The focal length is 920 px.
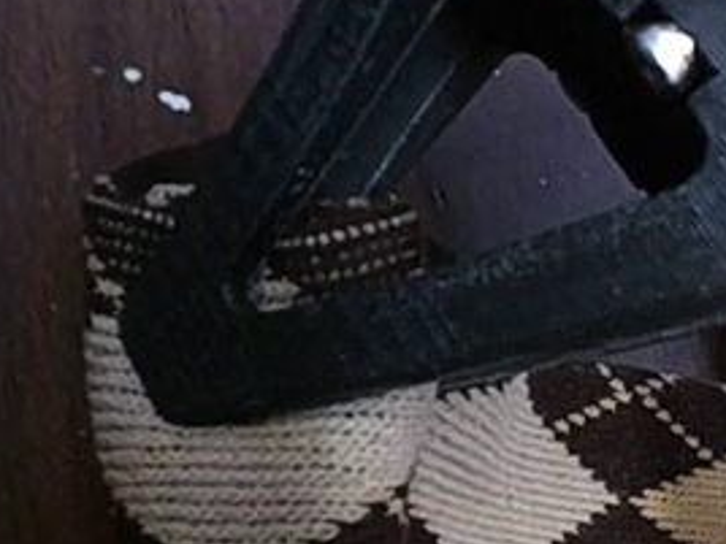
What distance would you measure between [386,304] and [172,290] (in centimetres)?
2.5

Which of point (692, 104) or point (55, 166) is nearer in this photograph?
point (692, 104)

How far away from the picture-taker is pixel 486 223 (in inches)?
6.15

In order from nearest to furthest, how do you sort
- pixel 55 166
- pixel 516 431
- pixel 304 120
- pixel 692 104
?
pixel 692 104 < pixel 304 120 < pixel 55 166 < pixel 516 431

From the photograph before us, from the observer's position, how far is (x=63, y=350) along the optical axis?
10.8 centimetres

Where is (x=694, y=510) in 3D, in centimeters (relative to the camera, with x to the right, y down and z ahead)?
(5.7, 4.1, 14.7)

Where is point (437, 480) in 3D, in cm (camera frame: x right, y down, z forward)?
(1.1, 2.9, 12.6)

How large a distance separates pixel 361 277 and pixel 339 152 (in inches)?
0.54

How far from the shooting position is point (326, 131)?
9.2 cm

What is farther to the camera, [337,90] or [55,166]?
[55,166]

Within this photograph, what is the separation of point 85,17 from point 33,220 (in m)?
0.032

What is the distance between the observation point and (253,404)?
9.3 cm

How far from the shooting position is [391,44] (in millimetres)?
92

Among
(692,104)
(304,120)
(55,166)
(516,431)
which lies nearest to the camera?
(692,104)

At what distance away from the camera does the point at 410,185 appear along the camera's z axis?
0.148 metres

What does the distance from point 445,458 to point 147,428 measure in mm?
45

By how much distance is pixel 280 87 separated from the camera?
0.302 ft

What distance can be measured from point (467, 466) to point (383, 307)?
0.050 m

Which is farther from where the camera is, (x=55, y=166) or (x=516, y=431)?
(x=516, y=431)

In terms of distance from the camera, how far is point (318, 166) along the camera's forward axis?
0.095 meters

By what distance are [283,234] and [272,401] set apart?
0.060ft

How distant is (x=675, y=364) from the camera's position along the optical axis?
17.5 cm

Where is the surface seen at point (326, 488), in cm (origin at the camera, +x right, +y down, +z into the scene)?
(-0.3, 2.2, 9.3)
